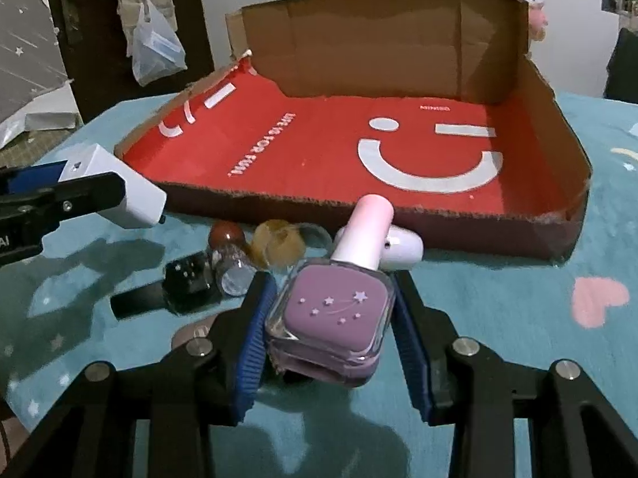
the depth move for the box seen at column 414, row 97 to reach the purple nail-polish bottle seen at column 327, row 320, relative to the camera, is closer
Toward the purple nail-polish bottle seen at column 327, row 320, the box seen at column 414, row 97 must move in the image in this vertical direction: down.
